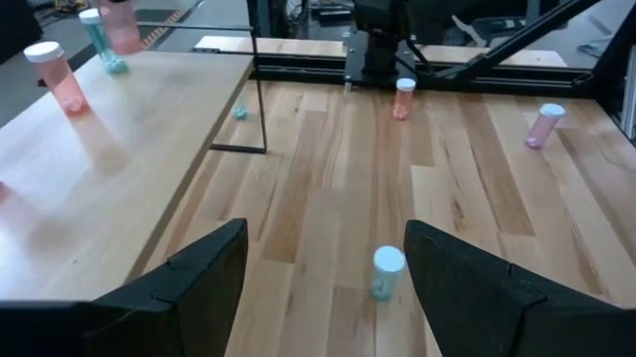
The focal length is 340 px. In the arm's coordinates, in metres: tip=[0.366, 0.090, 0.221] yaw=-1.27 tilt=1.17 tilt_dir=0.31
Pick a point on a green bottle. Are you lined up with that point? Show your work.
Green bottle: at (97, 35)
Where the gripper would land if lowered vertically: below the picture
Gap right in the picture: about -0.222 m
Gap up in the picture: about 0.287 m
Picture right, in the arm's axes = (cos(yaw), sin(yaw)) = (cos(-1.27), sin(-1.27)) = (0.296, -0.955)
Picture up, in the arm's axes = (-sin(yaw), cos(yaw)) = (0.955, 0.296)
Move = gap right * picture right + gap up * picture up = -0.222 * (0.296, -0.955) + 0.287 * (0.955, 0.296) = (0.208, 0.297) m
Goal = tip + move = (0.366, 0.090) + (0.208, 0.297) = (0.574, 0.387) m
Length of the move = sqrt(0.208^2 + 0.297^2) = 0.363 m
Lined up (within 0.02 m)? 0.363 >= 0.02, so no
